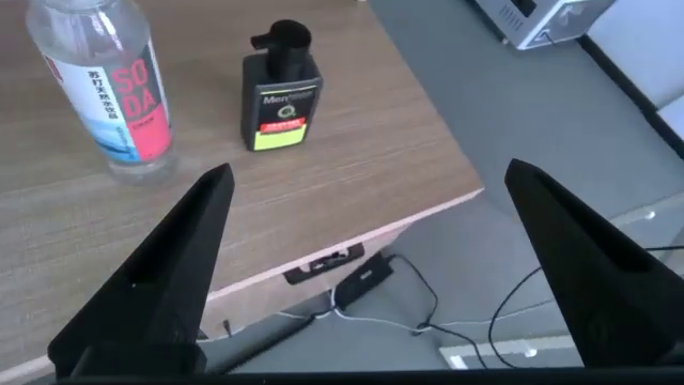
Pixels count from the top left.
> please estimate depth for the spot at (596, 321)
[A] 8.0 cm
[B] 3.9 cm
A
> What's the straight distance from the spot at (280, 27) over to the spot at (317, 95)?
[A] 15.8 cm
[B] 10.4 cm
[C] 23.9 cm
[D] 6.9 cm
D
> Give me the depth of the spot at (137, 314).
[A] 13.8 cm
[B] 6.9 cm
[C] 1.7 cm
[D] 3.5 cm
B
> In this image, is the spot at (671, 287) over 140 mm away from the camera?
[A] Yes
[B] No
B
